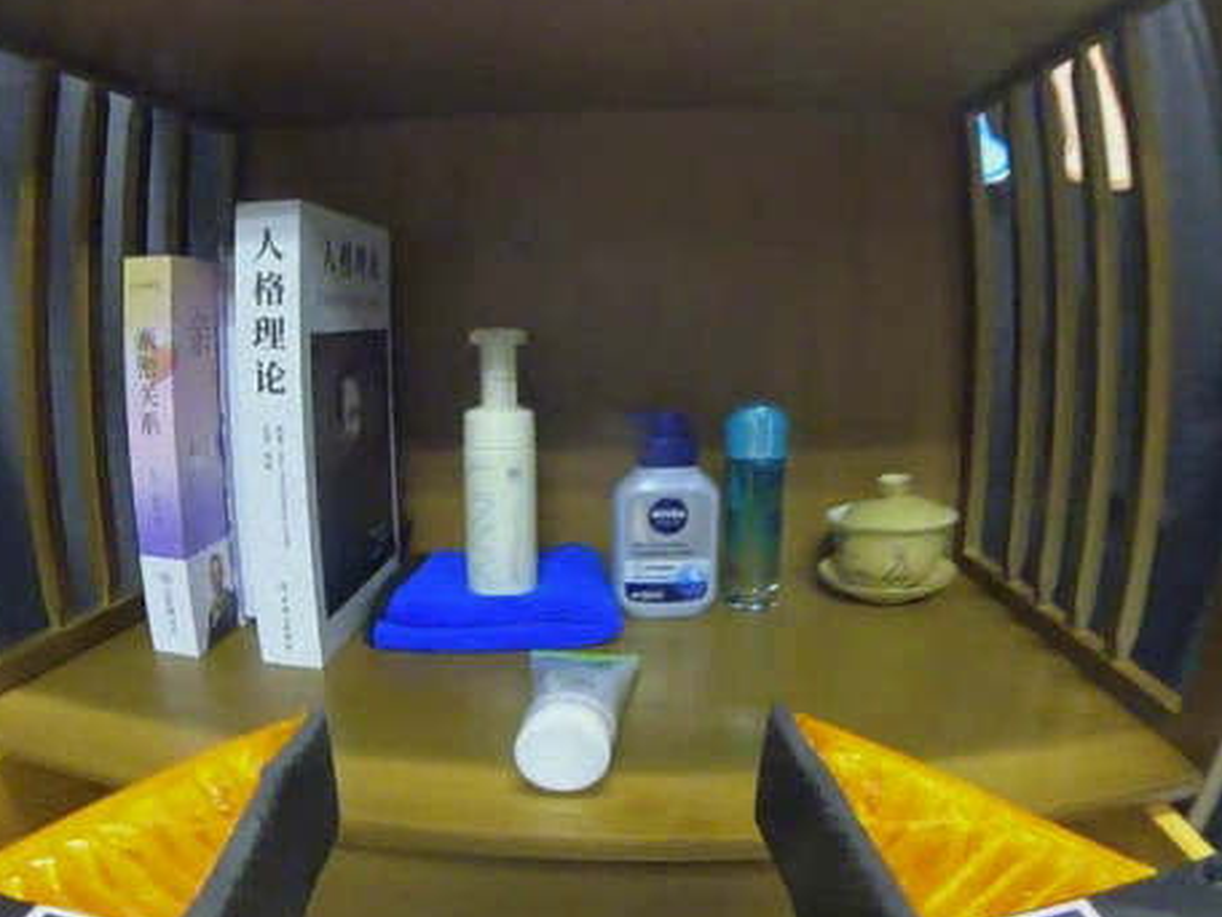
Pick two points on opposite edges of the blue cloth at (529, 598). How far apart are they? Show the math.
True span ≈ 12.3 cm
Edge pixels: (388, 605), (613, 594)
Span in the image = √((613 - 388)² + (605 - 594)²) = 225 px
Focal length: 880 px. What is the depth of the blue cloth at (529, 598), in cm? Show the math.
Depth = focal length · true span / span in the image = 880 · 12.3 / 225 = 48.1 cm
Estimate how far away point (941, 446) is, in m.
0.576
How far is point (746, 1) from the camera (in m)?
0.376
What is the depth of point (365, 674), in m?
0.413
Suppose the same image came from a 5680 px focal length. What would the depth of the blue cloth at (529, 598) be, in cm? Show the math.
Depth = focal length · true span / span in the image = 5680 · 12.3 / 225 = 310.5 cm
